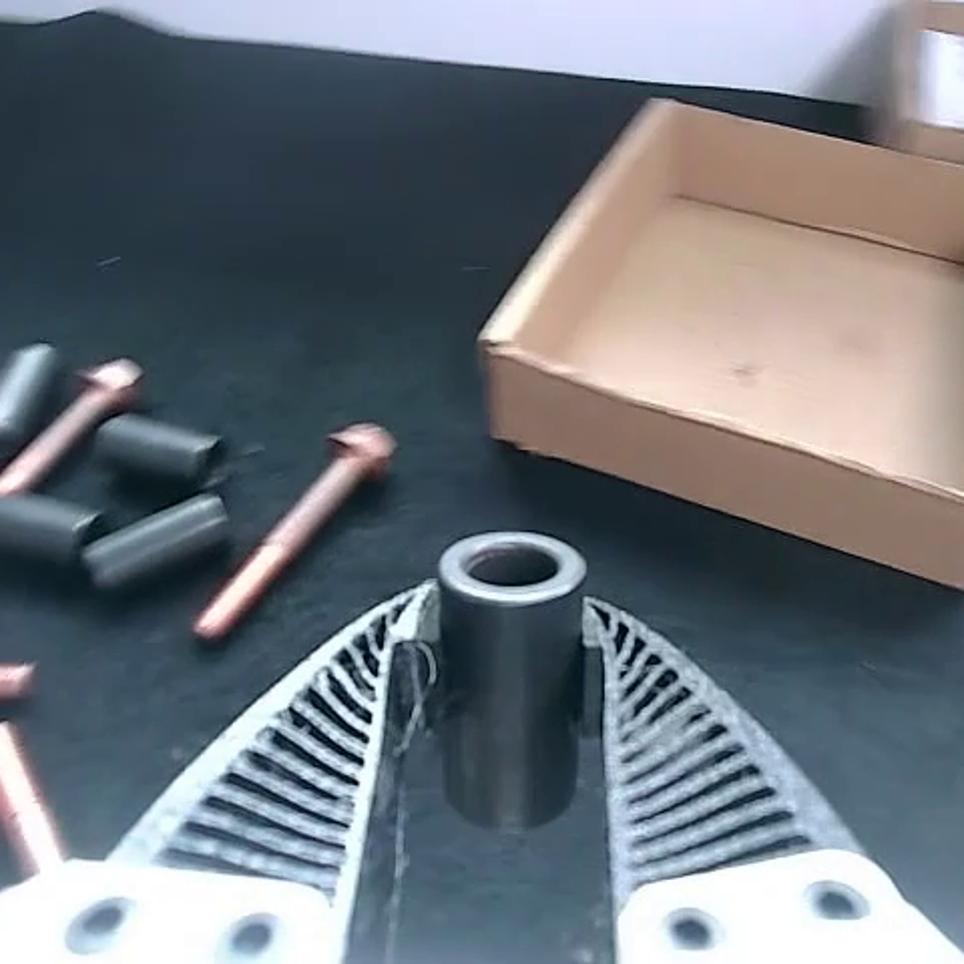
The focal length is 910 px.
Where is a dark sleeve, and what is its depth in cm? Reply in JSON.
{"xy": [513, 703], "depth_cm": 12.0}
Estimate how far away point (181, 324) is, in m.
0.359
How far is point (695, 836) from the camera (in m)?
0.087
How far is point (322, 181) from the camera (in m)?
0.424
